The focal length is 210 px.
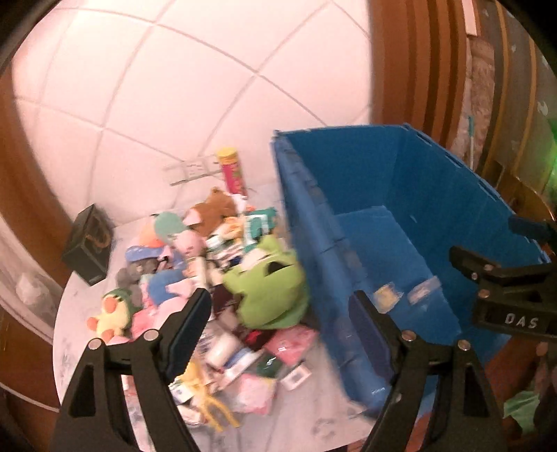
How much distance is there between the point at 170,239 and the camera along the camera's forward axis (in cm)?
52.9

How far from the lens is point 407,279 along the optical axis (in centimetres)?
49.1

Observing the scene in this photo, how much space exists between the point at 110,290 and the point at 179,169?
1.710 ft

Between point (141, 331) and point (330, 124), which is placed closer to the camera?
point (141, 331)

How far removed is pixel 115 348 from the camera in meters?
0.06

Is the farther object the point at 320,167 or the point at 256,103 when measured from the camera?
the point at 256,103

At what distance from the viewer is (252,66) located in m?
0.54

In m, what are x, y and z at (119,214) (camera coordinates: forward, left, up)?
(0.784, 0.726, 0.098)

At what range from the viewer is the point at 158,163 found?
27.46 inches

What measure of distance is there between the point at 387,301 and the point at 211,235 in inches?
19.39

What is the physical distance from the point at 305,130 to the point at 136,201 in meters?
0.75

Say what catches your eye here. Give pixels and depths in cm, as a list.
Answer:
- white tabletop (313,410): 31.9 cm
- blue container (400,181): 57.7 cm

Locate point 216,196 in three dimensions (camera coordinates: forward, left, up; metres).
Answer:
(0.660, 0.196, 0.125)

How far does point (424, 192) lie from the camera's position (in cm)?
47.8

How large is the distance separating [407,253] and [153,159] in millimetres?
926

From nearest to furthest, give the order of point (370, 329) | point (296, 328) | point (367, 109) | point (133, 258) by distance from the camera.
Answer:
point (370, 329) → point (296, 328) → point (133, 258) → point (367, 109)

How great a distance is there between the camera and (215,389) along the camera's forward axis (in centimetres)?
33.8

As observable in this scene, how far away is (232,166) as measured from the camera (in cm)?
67.6
